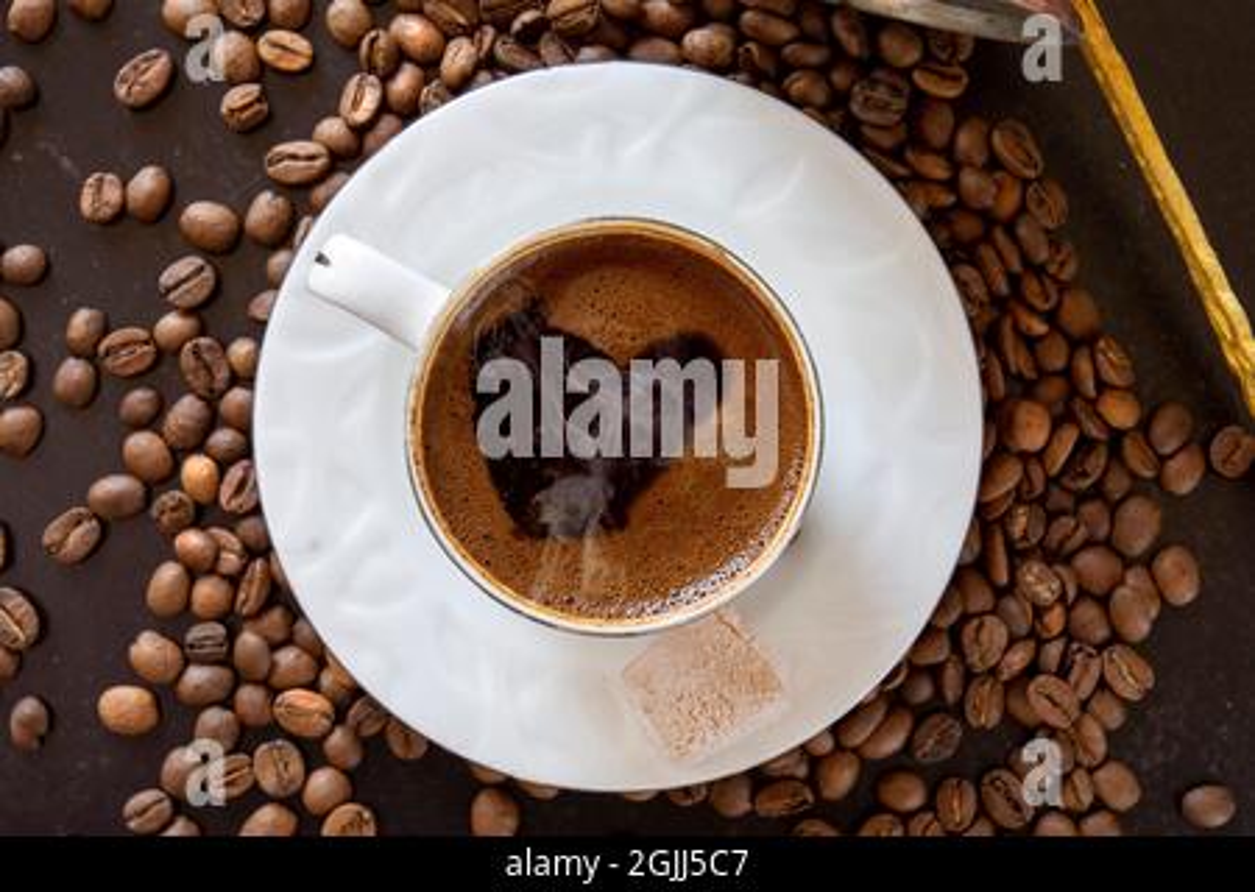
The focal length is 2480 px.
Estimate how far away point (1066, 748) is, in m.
0.457
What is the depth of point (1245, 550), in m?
0.458
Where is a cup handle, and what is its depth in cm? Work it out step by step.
Location: (377, 288)
Edges: (316, 255), (430, 319)
Size in the image = √((430 − 316)² + (319 − 255)²) = 131 px
Physical size ≈ 2.0 cm
Depth = focal length × physical size / size in the image = 2480 × 2.0 / 131 = 37.9 cm
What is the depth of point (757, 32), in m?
0.444
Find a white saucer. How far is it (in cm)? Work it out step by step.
Location: (829, 299)
Edges: (310, 617), (918, 227)
Size in the image = √((918 − 310)² + (617 − 227)²) = 722 px
Physical size ≈ 12.1 cm
Depth = focal length × physical size / size in the image = 2480 × 12.1 / 722 = 41.6 cm
